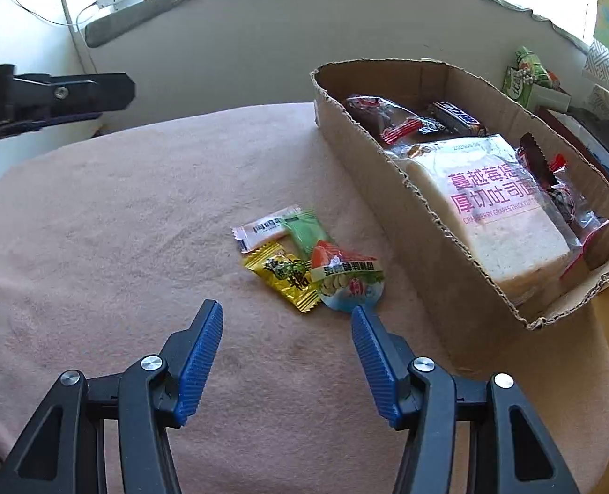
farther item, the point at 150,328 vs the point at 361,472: The point at 150,328
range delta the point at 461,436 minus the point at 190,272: -6.9 cm
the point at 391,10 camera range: 47.2 cm
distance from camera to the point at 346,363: 13.3 cm
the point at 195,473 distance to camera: 9.7 cm
